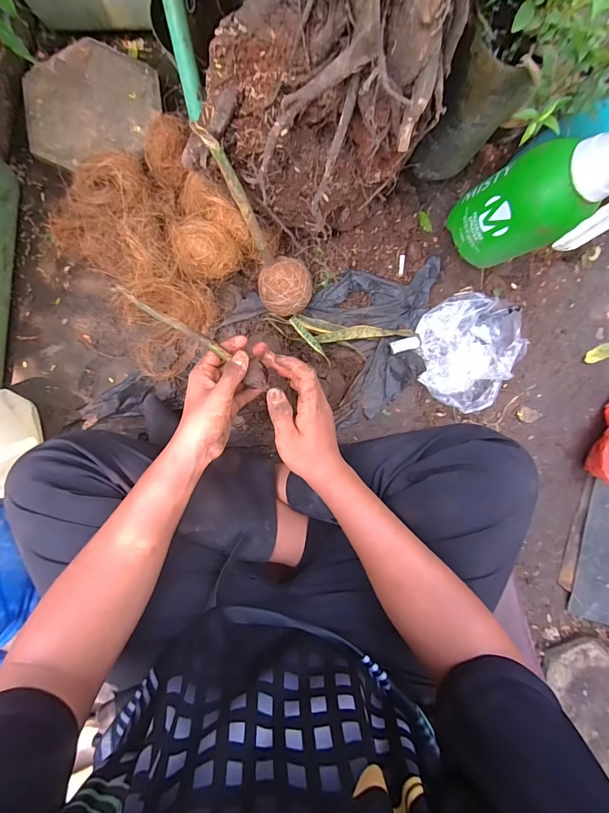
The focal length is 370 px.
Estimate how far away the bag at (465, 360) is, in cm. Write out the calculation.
Endpoints: (469, 291), (469, 414)
True size ≈ 21.5 cm
Size in pixels = 414 - 291 = 123 px
Distance from the camera = focal length × true size / size in pixels = 370 × 21.5 / 123 = 64.7 cm
